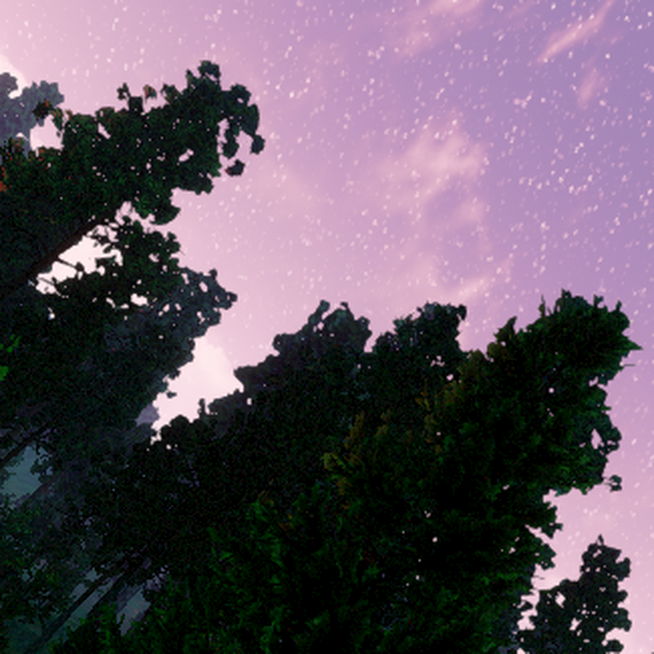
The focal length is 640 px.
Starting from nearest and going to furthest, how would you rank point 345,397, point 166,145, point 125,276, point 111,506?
point 345,397 < point 111,506 < point 125,276 < point 166,145

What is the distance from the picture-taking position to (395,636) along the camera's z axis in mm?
10566

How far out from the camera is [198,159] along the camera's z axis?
2772 inches

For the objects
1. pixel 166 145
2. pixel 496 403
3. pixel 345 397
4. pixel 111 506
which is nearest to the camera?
pixel 496 403

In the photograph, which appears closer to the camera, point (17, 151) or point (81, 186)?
point (81, 186)

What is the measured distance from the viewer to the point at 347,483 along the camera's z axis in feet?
46.8

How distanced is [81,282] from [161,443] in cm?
1634

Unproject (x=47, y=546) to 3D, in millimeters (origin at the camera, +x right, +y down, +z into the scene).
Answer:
(-23937, 19592, 59293)

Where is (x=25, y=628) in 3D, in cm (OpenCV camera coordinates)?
(-2898, 2997, 6582)

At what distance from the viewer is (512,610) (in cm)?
7002

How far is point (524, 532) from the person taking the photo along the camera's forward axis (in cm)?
1480

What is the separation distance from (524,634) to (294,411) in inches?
1186

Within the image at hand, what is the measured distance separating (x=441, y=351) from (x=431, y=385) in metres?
3.63

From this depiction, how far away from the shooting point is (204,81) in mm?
76983

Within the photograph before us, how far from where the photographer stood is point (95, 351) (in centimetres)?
6776

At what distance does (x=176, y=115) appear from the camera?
72.9 m

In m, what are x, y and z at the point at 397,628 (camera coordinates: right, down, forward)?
(1.24, 5.24, 10.59)

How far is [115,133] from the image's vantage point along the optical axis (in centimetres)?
6796

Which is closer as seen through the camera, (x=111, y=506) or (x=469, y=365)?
(x=469, y=365)

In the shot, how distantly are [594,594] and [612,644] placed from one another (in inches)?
191

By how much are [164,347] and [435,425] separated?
2298 inches

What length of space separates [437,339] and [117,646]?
48.0 m

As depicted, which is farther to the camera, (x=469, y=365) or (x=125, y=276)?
(x=125, y=276)
